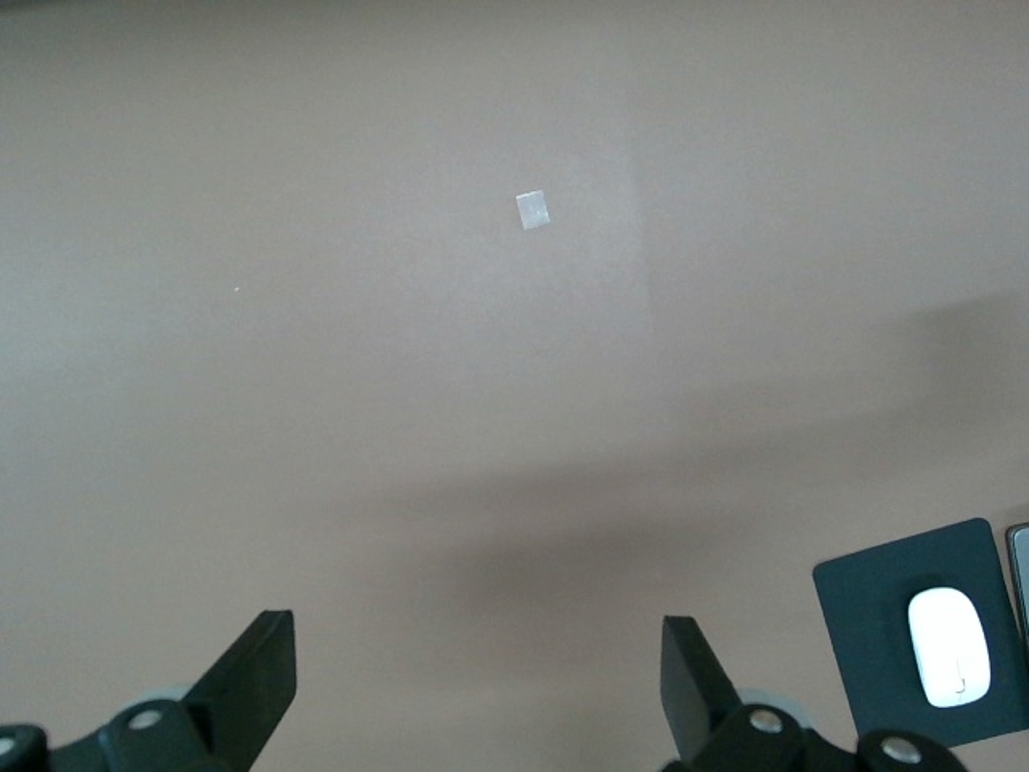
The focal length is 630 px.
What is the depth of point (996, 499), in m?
0.55
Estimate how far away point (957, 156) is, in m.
0.53
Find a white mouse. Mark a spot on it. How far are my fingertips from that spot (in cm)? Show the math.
Where the fingertips would meet: at (480, 628), depth ≈ 16.4 cm
White mouse: at (949, 647), depth ≈ 54.6 cm
Ahead = object depth − fingertip depth = 54.6 − 16.4 = 38.2 cm
Right of the fingertips ≈ 39.1 cm
Down from the fingertips ≈ 16.3 cm
Total distance = √(ahead² + right² + down²) = √(38.2² + 39.1² + 16.3²) = 57.0 cm
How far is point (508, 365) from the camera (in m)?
0.56
